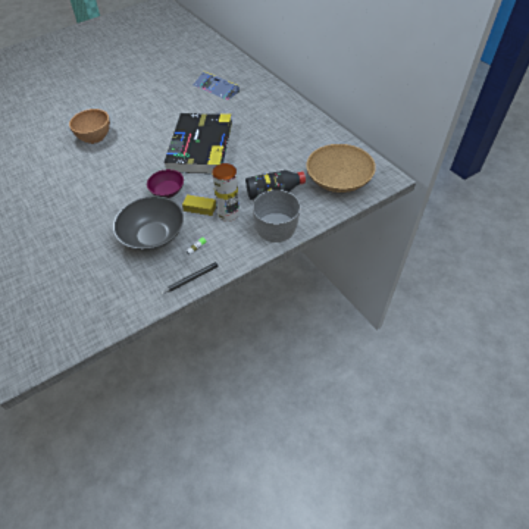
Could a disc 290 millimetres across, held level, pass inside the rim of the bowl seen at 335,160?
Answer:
No.
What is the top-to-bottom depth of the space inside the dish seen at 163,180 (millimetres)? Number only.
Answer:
23
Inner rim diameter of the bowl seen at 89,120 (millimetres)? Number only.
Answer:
101
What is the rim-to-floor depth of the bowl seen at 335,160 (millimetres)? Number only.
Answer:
45
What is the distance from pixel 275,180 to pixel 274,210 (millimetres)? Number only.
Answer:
73
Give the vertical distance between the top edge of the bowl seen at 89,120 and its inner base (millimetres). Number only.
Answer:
51
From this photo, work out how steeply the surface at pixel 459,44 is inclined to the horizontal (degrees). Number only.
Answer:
90
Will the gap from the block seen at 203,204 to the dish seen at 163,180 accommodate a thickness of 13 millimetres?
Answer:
Yes.
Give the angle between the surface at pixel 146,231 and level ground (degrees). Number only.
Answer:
2
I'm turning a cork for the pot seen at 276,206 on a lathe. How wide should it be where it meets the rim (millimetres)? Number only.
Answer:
99
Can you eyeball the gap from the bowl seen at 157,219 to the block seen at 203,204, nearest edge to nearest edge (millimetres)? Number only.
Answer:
25
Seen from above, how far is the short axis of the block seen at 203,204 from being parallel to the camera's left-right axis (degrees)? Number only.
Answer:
76
